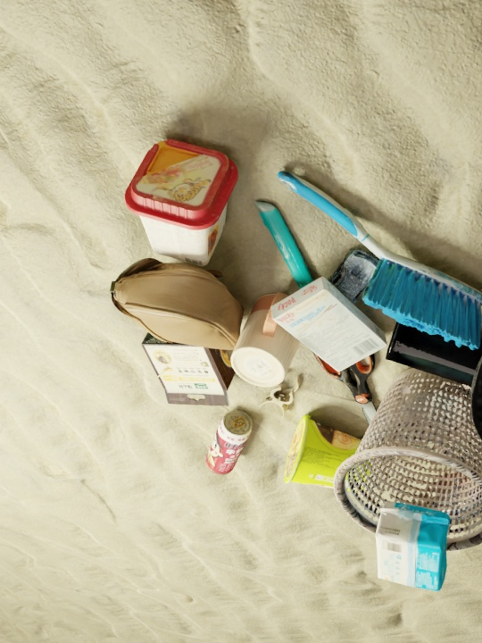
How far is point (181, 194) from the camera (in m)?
0.951
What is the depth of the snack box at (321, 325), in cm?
109.1
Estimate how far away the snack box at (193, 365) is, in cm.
126.4
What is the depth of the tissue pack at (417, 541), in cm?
108.2
